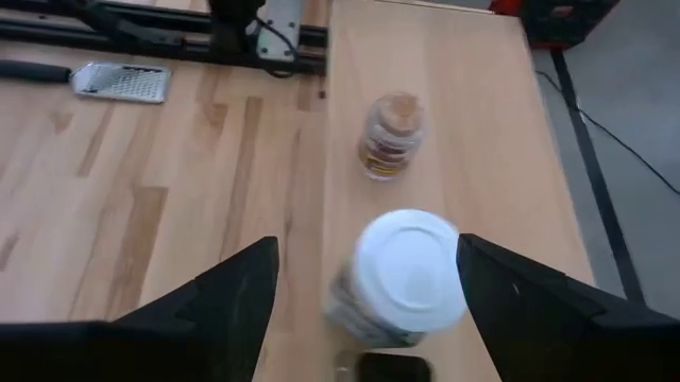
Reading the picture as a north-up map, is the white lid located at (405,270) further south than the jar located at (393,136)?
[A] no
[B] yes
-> B
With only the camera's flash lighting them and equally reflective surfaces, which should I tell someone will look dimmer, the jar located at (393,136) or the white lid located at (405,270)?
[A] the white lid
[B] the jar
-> B
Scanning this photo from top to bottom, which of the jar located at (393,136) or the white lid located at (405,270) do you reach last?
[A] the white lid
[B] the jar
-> A
